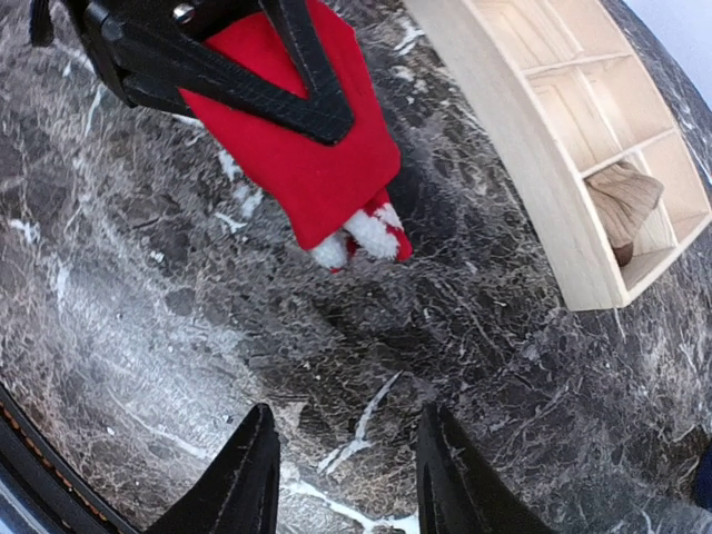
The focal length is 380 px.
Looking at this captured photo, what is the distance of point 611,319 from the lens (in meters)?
0.236

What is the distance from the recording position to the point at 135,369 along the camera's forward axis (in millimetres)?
183

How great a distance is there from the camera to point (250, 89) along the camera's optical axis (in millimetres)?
102

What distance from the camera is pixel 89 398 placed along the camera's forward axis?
0.176 m

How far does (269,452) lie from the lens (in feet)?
0.255

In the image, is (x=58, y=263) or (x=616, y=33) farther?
(x=616, y=33)

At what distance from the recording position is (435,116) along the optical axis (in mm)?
232

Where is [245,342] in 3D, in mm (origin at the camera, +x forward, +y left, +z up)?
(196, 53, -39)

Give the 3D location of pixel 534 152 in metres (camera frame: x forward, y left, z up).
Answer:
(0.202, -0.113, 0.069)

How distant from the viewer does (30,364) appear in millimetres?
171

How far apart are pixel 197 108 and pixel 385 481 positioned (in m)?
0.207

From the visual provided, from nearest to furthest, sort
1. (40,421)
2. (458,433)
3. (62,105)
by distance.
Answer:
(458,433)
(40,421)
(62,105)

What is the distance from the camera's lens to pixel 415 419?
204mm

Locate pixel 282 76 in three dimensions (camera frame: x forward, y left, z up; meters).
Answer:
(0.110, 0.020, 0.061)

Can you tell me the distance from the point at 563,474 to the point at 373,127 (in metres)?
0.260

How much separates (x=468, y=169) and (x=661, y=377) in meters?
0.248

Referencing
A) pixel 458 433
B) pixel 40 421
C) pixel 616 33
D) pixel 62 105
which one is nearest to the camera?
pixel 458 433

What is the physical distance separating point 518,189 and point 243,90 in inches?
7.64

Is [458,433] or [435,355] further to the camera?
[435,355]

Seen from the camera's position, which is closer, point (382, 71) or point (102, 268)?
point (102, 268)

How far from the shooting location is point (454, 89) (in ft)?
0.779

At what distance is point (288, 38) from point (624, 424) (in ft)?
1.093

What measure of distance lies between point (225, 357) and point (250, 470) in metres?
0.141
